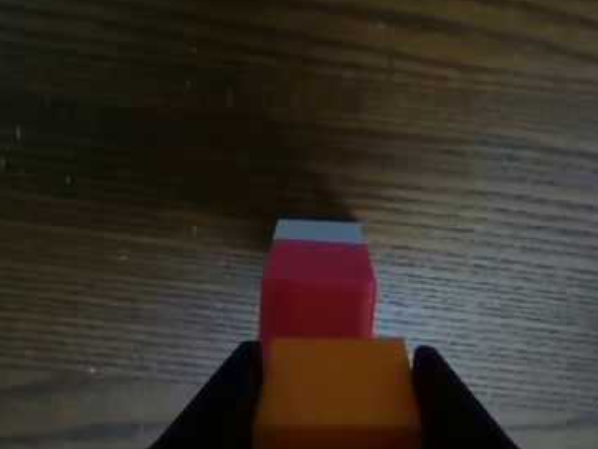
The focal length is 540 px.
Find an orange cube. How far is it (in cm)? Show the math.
Pixel: (336, 420)
Opposite edges: (258, 406), (417, 406)
Size in pixels = 417 − 258 = 159 px
True size ≈ 2.4 cm
Distance = focal length × true size ÷ size in pixels = 540 × 2.4 ÷ 159 = 8.2 cm
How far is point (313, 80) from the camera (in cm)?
16.1
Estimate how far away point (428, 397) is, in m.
0.080
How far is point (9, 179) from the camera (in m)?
0.165
